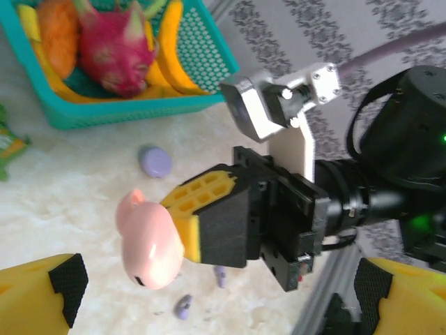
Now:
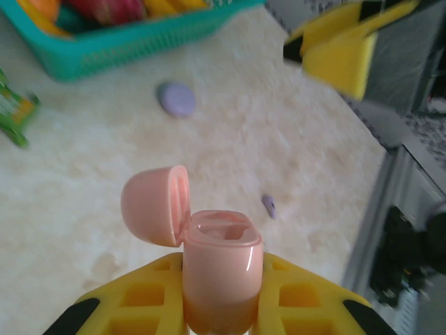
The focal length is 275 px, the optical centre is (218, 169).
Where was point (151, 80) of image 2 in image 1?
[136, 141]
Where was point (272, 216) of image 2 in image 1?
[220, 285]
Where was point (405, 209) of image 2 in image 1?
[346, 300]
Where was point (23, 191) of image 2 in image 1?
out of view
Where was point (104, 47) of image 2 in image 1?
[102, 114]
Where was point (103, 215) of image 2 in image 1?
hidden
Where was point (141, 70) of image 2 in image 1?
[129, 131]
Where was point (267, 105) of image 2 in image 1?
hidden
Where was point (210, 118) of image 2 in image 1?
[181, 183]
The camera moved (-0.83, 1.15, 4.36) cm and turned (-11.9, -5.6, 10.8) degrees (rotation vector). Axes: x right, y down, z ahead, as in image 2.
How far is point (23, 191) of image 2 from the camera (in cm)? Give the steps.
In image 1: out of view, so can't triangulate
Depth ≈ 26.4 cm
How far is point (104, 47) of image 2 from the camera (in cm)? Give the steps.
In image 1: (102, 114)
Lens distortion: small
Without the rotation = (102, 114) rotated by (11.9, 5.6, -10.8) degrees = (113, 76)
Disparity in y = 76 - 47 = 29 px
Pixels from centre = 76 - 169 = -93 px
Depth = (focal length × move down - pixels from centre × move ahead) / disparity = (275 × 1.15 - (-93) × 4.36) / 29 = (316.25 - (-405.48)) / 29 = 721.73 / 29 = 24.9 cm
